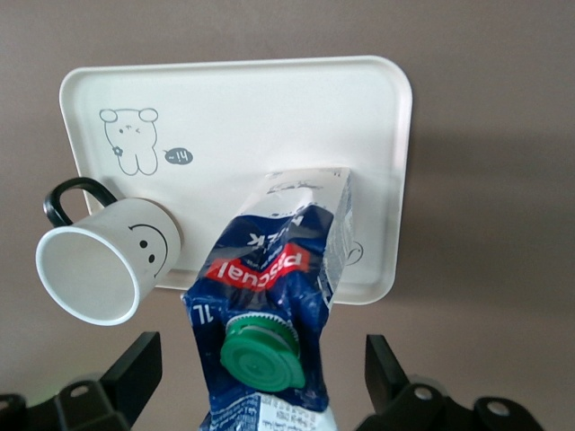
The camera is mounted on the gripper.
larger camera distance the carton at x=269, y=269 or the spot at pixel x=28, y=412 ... carton at x=269, y=269
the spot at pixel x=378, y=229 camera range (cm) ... 31.2
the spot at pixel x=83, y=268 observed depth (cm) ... 31.2
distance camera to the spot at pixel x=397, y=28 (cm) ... 25.2
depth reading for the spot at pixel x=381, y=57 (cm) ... 25.7
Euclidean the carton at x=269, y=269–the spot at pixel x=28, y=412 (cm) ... 9.4
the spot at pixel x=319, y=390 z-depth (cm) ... 13.7
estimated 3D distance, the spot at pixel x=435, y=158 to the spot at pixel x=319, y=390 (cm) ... 21.4
